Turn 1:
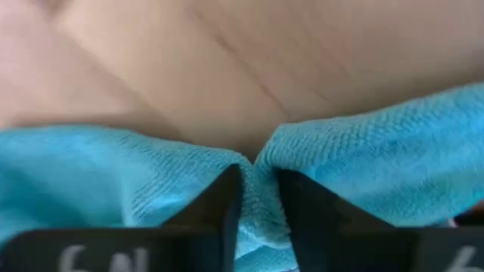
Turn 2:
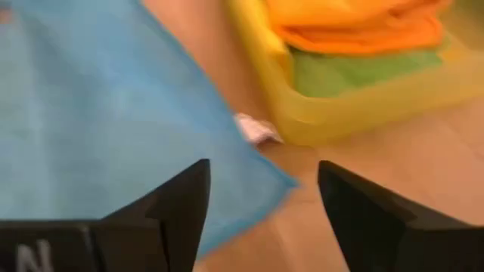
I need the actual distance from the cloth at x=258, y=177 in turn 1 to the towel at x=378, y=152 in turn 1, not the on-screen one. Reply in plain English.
The direct distance between the cloth at x=258, y=177 in turn 1 and the towel at x=378, y=152 in turn 1 works out to 4.7cm.
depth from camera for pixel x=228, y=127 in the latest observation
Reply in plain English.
The estimated depth of pixel x=228, y=127 in the latest observation from the camera is 18.9cm.
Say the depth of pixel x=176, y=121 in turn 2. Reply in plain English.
Pixel x=176, y=121 in turn 2 has a depth from the camera of 19.6cm.
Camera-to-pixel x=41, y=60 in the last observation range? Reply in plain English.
Seen from the camera, pixel x=41, y=60 in the last observation lies at a depth of 24.3cm.
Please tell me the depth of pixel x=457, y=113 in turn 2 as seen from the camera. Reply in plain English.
Pixel x=457, y=113 in turn 2 sits 17.8cm from the camera.
